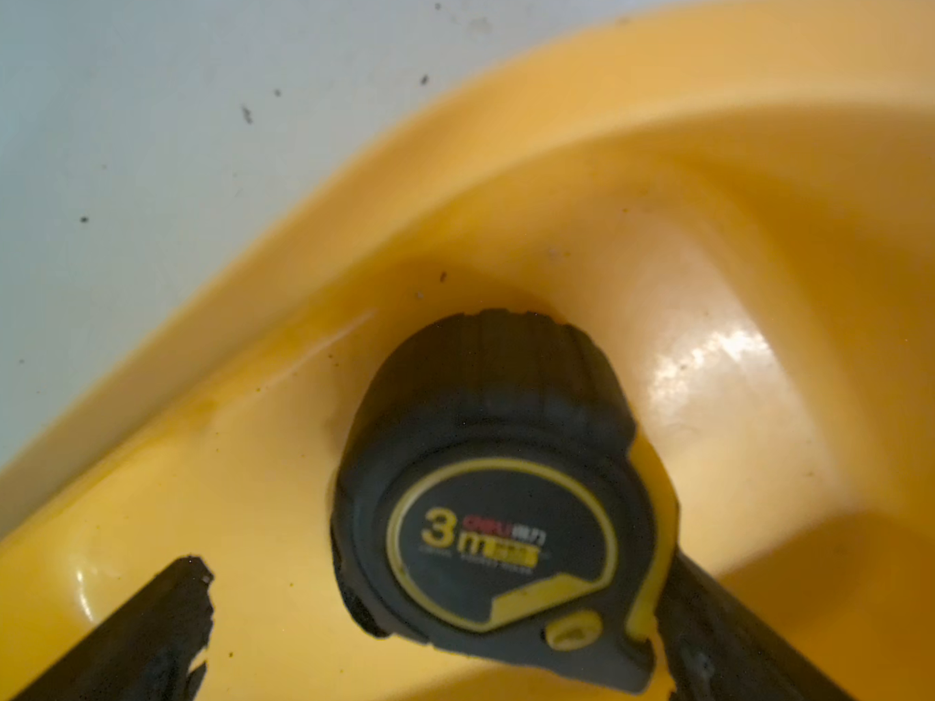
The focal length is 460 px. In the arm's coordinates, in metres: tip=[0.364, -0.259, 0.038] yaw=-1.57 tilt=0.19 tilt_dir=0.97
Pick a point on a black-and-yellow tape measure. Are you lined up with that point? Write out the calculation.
Black-and-yellow tape measure: pixel (494, 500)
Where the gripper would land: (432, 577)
Offset right in the image ≈ 0.012 m
Offset up in the image ≈ 0.026 m
Image right, in the arm's axes = (cos(yaw), sin(yaw)) = (cos(-1.57), sin(-1.57)) = (0.001, -1.000)
Image up, in the arm's axes = (-sin(yaw), cos(yaw)) = (1.000, 0.001)
Move = offset right * image right + offset up * image up = 0.012 * (0.001, -1.000) + 0.026 * (1.000, 0.001) = (0.026, -0.012) m
Target = tip + move = (0.364, -0.259) + (0.026, -0.012) = (0.390, -0.271) m
Distance to move = sqrt(0.026^2 + (-0.012)^2) = 0.029 m
Lined up (within 0.02 m)? 0.029 >= 0.02, so no
